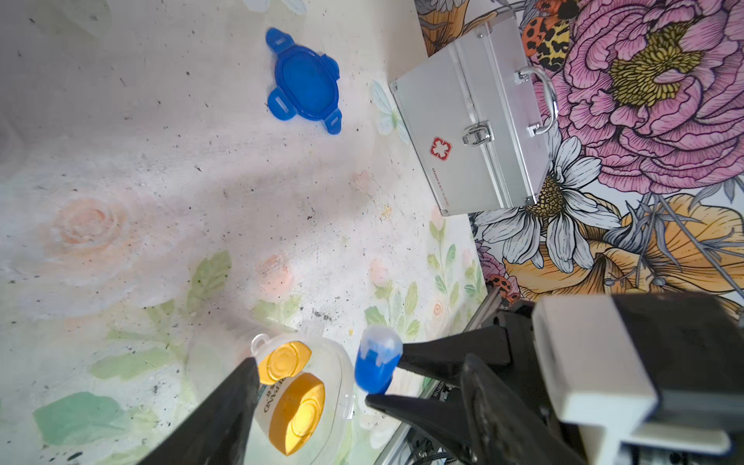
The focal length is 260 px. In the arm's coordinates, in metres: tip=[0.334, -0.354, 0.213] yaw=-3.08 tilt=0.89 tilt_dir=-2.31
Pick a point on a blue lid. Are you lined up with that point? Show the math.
Blue lid: at (306, 71)
Spot straight below the gripper: (222, 299)
Error right in the image ≈ 0.085 m
Error up in the image ≈ 0.256 m
Image right, in the arm's axes = (cos(yaw), sin(yaw)) = (cos(-3.08), sin(-3.08)) = (-0.998, -0.062)
Image up, in the arm's axes = (-sin(yaw), cos(yaw)) = (0.062, -0.998)
Move = error right × image right + error up × image up = 0.085 × (-0.998, -0.062) + 0.256 × (0.062, -0.998) = (-0.069, -0.261) m
Goal = tip + move = (0.334, -0.354) + (-0.069, -0.261) = (0.265, -0.615) m
Distance to move = √((-0.069)² + (-0.261)²) = 0.270 m
Lined up (within 0.02 m)? 0.270 ≥ 0.02, so no
